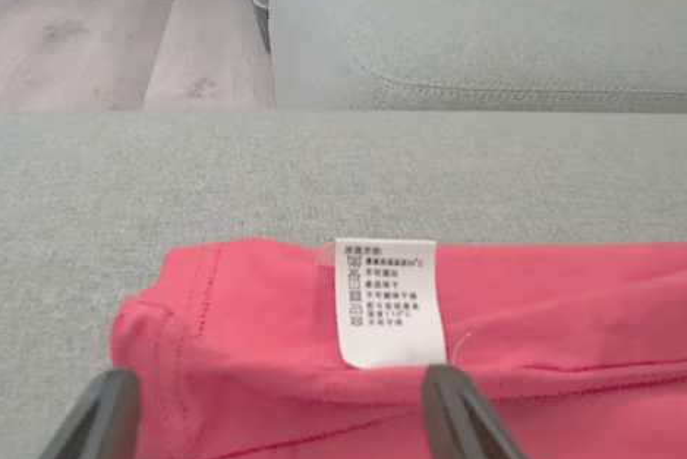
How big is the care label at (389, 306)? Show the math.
Physical size ≈ 3.3 cm
Edges: (385, 239), (393, 367)
Size in the image = √((393 - 385)² + (367 - 239)²) = 128 px
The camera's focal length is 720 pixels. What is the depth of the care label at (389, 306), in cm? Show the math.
Depth = focal length · physical size / size in the image = 720 · 3.3 / 128 = 18.6 cm
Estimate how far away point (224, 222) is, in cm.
26.8
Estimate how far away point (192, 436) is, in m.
0.16
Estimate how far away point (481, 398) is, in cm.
9.7
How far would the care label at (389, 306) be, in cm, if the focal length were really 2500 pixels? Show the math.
Depth = focal length · physical size / size in the image = 2500 · 3.3 / 128 = 64.5 cm
